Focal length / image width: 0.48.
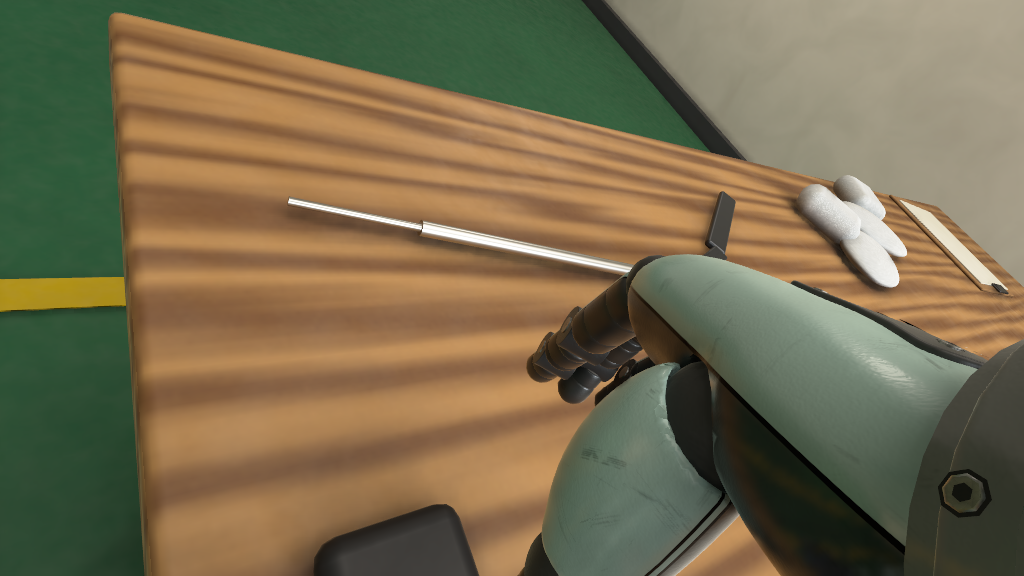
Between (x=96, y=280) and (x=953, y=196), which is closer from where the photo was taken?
(x=96, y=280)

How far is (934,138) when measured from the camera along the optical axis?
8.740 ft

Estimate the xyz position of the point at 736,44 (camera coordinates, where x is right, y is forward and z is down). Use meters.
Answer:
(1.523, 3.466, -1.652)

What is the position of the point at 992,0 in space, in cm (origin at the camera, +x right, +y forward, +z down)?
(232.6, 247.3, -139.2)

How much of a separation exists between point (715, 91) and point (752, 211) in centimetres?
324.8

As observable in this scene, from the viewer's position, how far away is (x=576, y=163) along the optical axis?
59.6 cm

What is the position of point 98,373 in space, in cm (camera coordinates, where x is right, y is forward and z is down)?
(-74.4, 92.0, 15.4)

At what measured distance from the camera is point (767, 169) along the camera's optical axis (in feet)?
3.26

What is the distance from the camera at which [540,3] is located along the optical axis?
3758mm

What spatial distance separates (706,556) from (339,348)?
0.27m

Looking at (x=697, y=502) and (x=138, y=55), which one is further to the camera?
(x=138, y=55)

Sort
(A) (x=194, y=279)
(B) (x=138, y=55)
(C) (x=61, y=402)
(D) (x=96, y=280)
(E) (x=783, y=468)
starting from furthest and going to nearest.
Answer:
(D) (x=96, y=280), (C) (x=61, y=402), (B) (x=138, y=55), (A) (x=194, y=279), (E) (x=783, y=468)

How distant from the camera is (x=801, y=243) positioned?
2.683 ft

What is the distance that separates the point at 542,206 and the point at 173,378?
0.34 m

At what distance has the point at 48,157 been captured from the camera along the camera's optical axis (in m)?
1.13

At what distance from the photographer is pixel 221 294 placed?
0.917ft

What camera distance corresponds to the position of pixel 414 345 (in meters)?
0.32

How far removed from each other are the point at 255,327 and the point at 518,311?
0.18 m

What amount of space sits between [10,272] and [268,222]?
1.00m

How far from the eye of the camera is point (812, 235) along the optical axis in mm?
873

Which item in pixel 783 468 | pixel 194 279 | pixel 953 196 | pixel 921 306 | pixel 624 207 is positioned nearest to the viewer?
pixel 783 468

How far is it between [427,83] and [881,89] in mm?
2510

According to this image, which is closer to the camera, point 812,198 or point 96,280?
point 812,198
